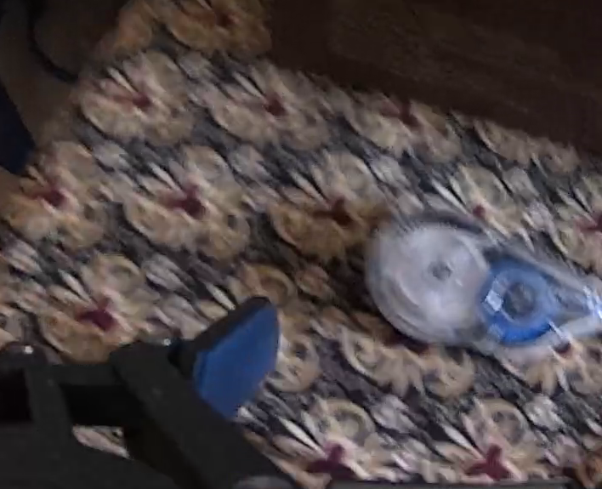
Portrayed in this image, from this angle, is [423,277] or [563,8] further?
[423,277]

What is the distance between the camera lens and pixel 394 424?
19.2 cm

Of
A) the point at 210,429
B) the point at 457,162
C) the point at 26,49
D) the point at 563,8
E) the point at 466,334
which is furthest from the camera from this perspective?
the point at 26,49

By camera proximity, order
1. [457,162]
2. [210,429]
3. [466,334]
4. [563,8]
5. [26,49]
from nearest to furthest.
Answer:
1. [210,429]
2. [563,8]
3. [466,334]
4. [457,162]
5. [26,49]

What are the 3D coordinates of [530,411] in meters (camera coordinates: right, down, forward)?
(0.072, 0.057, 0.194)

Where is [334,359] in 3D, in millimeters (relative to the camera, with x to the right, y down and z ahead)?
(10, 36, 200)

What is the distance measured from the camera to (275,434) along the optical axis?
0.190 meters

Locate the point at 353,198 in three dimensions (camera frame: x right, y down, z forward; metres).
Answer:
(0.018, -0.016, 0.220)

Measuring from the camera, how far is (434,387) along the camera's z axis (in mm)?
197

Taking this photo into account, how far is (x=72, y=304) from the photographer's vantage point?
0.201 meters

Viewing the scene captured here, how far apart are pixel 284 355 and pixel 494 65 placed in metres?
0.118

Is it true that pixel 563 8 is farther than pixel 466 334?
No

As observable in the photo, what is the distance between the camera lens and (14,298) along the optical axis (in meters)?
0.201

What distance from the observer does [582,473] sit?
0.185m

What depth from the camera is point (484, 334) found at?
0.637 ft

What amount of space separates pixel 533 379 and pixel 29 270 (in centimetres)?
17.3

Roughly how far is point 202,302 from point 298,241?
0.038 m

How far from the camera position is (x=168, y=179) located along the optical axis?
220 millimetres

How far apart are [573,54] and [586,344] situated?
3.94 inches

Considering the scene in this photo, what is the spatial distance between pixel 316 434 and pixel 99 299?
3.21 inches

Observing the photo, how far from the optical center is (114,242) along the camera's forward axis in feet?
0.690

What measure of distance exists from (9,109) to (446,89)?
68.1 centimetres

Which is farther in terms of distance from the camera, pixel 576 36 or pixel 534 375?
pixel 534 375
